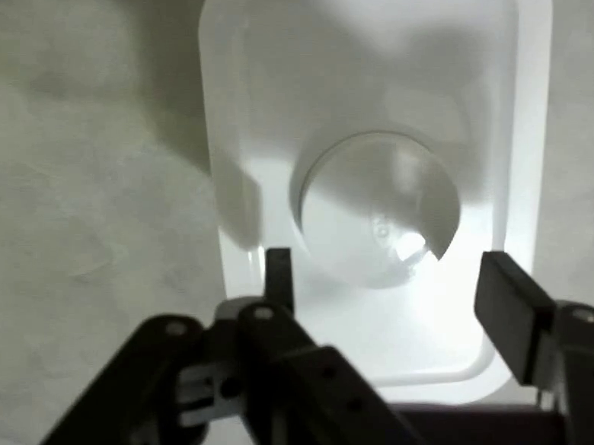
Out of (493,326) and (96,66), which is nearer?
(493,326)

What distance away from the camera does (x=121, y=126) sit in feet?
1.076

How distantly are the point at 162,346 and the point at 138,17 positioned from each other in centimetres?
25.1

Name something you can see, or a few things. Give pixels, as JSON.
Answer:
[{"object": "round white knob", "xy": [360, 217]}]

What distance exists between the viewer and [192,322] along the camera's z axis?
117 mm

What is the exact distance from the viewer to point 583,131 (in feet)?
1.102

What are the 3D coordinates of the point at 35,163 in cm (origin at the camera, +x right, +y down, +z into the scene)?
(-15.7, -3.6, 33.4)

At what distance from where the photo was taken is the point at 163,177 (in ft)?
1.112

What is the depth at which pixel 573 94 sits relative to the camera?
1.079 ft

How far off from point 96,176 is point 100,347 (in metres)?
0.121

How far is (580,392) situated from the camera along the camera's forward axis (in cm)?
9.2

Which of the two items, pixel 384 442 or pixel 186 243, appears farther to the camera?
pixel 186 243

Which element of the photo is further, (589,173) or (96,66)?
(589,173)

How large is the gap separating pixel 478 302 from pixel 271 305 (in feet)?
0.240

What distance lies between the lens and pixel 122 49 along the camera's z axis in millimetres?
313

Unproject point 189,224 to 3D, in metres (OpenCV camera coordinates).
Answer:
(-0.068, 0.001, 0.350)

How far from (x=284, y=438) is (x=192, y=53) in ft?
0.848

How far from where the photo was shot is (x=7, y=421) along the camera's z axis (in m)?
0.396
